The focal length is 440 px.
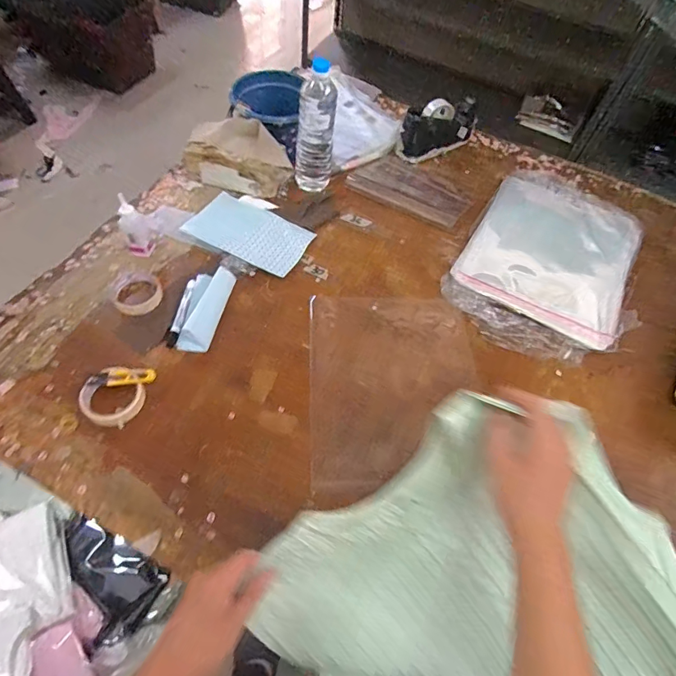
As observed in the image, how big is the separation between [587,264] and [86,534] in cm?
133.4

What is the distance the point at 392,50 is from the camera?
2.426 meters

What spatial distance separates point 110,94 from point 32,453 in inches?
89.23

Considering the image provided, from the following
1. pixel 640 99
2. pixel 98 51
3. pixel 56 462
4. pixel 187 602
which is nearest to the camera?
pixel 187 602

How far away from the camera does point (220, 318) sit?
0.791 metres

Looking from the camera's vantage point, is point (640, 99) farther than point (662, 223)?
Yes

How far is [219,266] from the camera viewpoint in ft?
2.702

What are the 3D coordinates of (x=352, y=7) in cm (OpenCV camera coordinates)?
(7.8, -173.5, 228.0)

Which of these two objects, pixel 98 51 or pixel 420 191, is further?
pixel 98 51

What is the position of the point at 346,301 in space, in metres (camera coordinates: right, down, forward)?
(0.017, -0.072, 0.852)

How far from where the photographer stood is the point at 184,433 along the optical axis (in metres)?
0.671

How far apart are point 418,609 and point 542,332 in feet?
1.820

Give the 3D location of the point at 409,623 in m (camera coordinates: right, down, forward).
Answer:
(0.079, 0.314, 0.478)

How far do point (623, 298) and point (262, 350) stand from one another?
28.04 inches

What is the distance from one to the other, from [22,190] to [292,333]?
5.979 ft

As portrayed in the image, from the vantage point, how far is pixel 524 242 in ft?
3.000

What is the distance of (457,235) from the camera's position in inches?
37.68

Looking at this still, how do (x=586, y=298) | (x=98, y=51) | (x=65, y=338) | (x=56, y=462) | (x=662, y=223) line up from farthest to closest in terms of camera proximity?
(x=98, y=51)
(x=662, y=223)
(x=586, y=298)
(x=65, y=338)
(x=56, y=462)

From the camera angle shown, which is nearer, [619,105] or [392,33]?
[619,105]

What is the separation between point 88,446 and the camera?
0.646 meters

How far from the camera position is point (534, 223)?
0.932 metres

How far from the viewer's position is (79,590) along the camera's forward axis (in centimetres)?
105.9

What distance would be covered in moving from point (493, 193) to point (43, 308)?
96.1 centimetres
